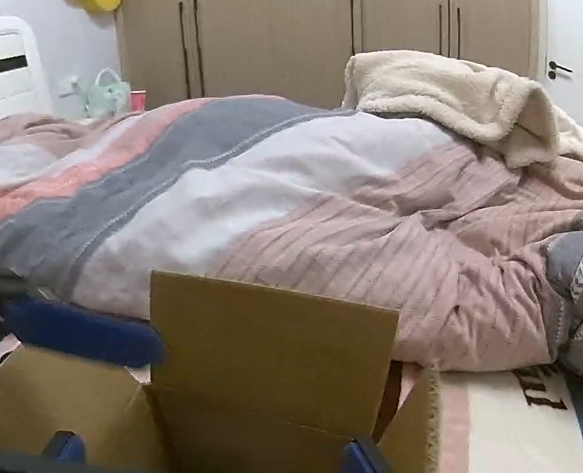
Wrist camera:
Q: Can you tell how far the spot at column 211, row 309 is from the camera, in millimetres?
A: Maybe 204mm.
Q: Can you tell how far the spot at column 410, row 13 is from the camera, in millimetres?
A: Maybe 1688mm.
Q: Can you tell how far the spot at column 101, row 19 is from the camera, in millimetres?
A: Maybe 1866mm.
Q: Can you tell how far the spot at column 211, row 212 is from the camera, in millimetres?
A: Maybe 448mm.
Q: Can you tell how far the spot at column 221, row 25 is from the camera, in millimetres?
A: Maybe 1907mm.
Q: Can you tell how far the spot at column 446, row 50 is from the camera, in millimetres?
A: Maybe 1724mm.
